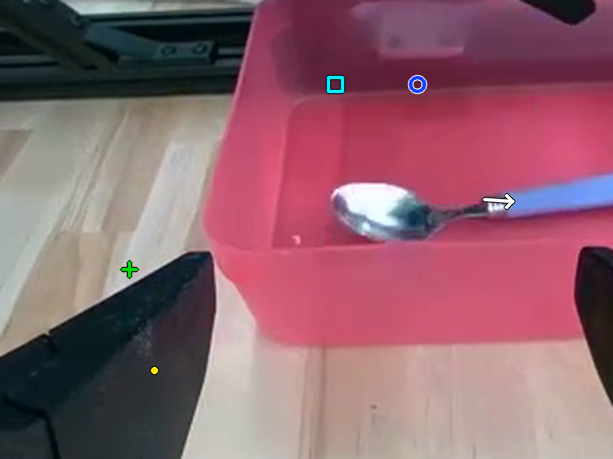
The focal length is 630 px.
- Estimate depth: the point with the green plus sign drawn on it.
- about 29.8 cm
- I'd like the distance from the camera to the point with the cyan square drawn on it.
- about 37.0 cm
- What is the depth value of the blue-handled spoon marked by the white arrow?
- about 28.5 cm
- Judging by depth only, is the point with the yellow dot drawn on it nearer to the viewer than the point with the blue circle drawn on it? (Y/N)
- Y
